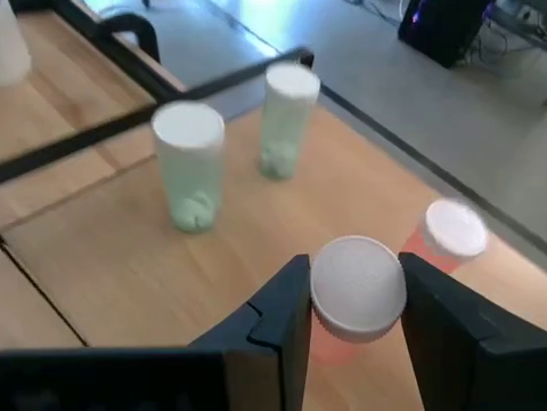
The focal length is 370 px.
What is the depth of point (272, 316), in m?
0.069
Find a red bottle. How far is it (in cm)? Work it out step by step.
Location: (357, 290)
Edges: (358, 236), (358, 345)
Span in pixels = 345 - 236 = 109 px
Real span ≈ 2.8 cm
Distance from the camera = focal length * real span / span in pixels = 370 * 2.8 / 109 = 9.5 cm
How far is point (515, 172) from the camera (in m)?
2.011
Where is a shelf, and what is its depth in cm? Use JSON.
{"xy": [99, 284], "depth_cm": 15.7}
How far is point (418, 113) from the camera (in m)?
2.152
